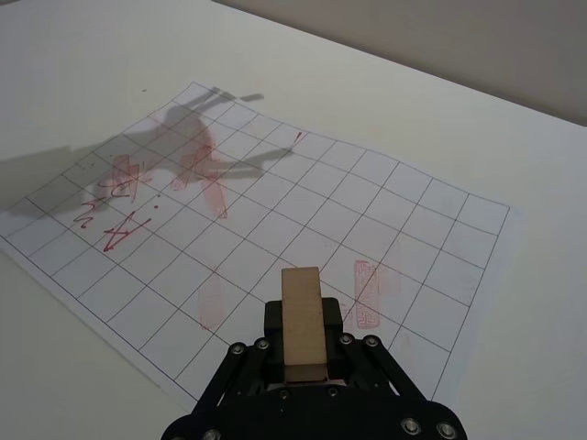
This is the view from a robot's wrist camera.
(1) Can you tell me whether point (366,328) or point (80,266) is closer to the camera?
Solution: Point (366,328) is closer.
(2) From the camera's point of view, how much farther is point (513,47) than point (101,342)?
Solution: Around 8.9 cm deeper.
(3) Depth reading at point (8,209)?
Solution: Close to 25.5 cm.
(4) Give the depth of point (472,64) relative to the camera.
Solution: Maybe 30.9 cm.
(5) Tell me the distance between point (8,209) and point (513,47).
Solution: I get 40.2 cm.
